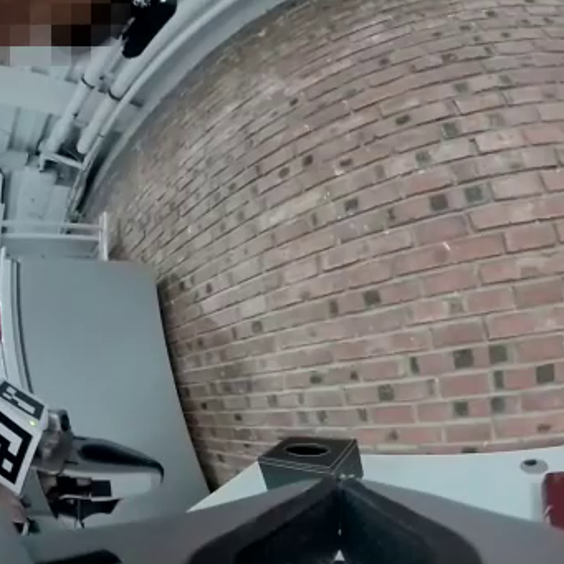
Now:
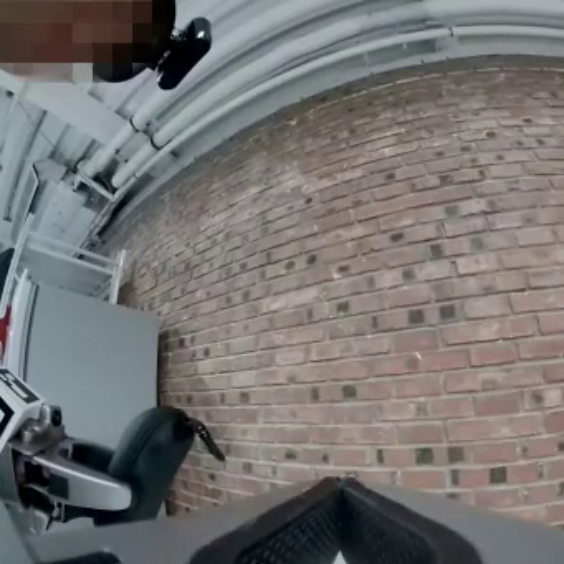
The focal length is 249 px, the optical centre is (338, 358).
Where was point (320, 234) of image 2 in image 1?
[312, 132]
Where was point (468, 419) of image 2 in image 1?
[509, 312]
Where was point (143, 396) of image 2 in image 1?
[153, 353]
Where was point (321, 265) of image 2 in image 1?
[320, 164]
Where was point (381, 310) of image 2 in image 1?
[396, 200]
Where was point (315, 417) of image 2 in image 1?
[337, 333]
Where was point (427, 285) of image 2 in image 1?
[446, 166]
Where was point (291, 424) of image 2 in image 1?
[312, 345]
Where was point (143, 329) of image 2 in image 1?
[138, 279]
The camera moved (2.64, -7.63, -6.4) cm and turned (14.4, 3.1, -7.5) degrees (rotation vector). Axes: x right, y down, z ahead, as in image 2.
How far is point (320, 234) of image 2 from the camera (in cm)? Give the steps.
In image 1: (312, 132)
Lens distortion: too large to triangulate
Depth by eye ≈ 75.5 cm
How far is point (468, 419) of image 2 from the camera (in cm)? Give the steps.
In image 1: (509, 312)
Lens distortion: too large to triangulate
Depth by eye ≈ 55.3 cm
